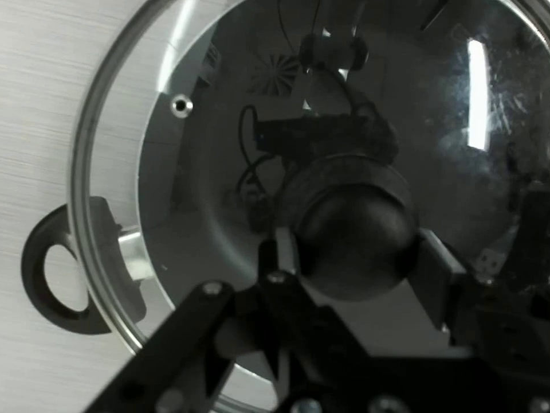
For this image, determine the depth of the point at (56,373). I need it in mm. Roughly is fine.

383 mm

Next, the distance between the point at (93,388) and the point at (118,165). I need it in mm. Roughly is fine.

210 mm

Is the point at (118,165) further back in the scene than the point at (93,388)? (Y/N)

N

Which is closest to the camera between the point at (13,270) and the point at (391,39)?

The point at (391,39)

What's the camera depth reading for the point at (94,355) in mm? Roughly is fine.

378 mm

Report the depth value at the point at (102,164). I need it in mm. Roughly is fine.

333 mm

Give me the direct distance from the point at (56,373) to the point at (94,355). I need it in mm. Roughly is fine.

42 mm

